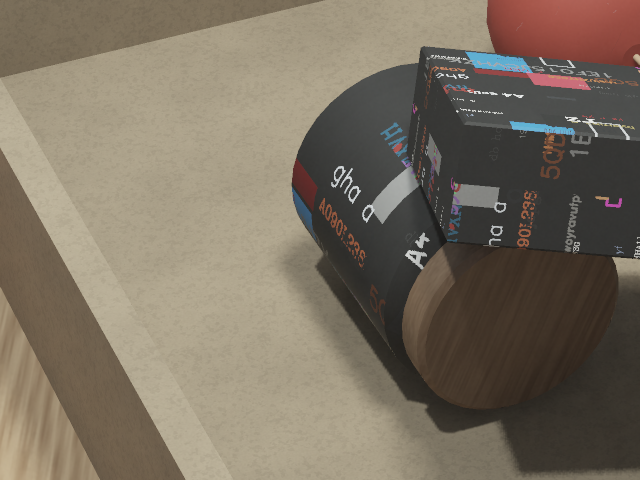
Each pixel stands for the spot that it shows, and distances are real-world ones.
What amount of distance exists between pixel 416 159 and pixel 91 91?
22.3 centimetres

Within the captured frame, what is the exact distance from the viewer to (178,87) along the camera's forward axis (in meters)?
0.953

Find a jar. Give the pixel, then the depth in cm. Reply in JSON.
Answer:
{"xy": [430, 284], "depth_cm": 75.8}

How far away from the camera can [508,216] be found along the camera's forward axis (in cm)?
70.2

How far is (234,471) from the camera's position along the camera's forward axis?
2.555 ft

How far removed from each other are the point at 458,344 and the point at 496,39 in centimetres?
17.9

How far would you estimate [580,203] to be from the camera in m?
0.702

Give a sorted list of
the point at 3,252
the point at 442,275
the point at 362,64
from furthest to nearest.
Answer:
1. the point at 362,64
2. the point at 3,252
3. the point at 442,275

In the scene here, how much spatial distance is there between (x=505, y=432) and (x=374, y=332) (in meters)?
0.066

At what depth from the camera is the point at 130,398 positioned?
709 millimetres

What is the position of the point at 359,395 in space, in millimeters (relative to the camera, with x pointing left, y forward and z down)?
(-13, 807, 51)

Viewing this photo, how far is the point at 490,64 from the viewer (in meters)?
0.762

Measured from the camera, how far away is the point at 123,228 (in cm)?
88.2

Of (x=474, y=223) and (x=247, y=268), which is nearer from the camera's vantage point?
(x=474, y=223)

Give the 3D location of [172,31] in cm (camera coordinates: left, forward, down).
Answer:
(5.8, 98.1, -8.2)

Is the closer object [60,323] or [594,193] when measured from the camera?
[594,193]

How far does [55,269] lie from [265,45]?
0.776 ft

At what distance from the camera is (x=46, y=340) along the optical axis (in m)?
0.806
